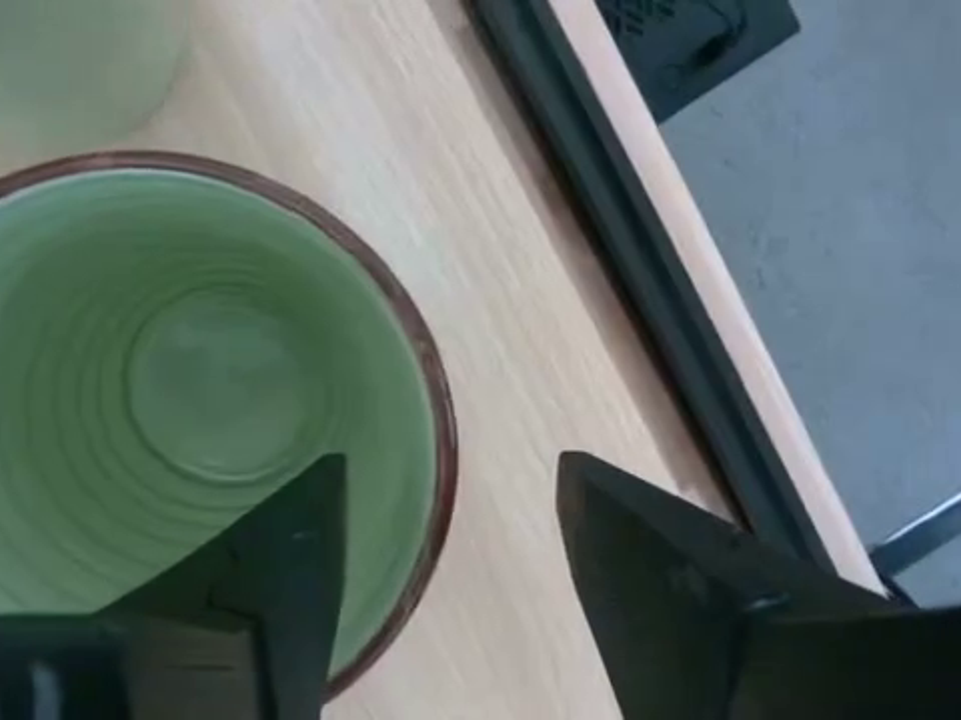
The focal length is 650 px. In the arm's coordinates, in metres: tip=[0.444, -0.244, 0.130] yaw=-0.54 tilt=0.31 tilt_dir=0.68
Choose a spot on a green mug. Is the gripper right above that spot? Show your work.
Green mug: pixel (177, 363)
Spot straight below the gripper: (390, 402)
Error right in the picture ≈ -0.063 m
Error up in the picture ≈ 0.014 m
Picture right, in the arm's axes = (cos(yaw), sin(yaw)) = (cos(-0.54), sin(-0.54)) = (0.858, -0.514)
Picture up, in the arm's axes = (-sin(yaw), cos(yaw)) = (0.514, 0.858)
Move = error right × picture right + error up × picture up = -0.063 × (0.858, -0.514) + 0.014 × (0.514, 0.858) = (-0.047, 0.044) m
Goal = tip + move = (0.444, -0.244) + (-0.047, 0.044) = (0.397, -0.200) m
Length of the move = √((-0.047)² + 0.044²) = 0.064 m
Lined up (within 0.02 m)? 0.064 ≥ 0.02, so no
